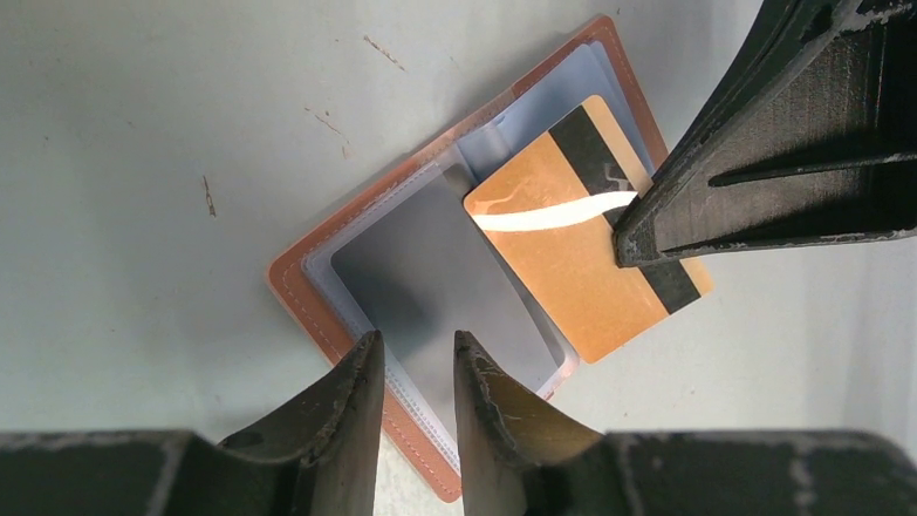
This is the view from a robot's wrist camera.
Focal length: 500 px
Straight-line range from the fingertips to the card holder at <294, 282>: four centimetres.
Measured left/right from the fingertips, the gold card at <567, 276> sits five centimetres right.
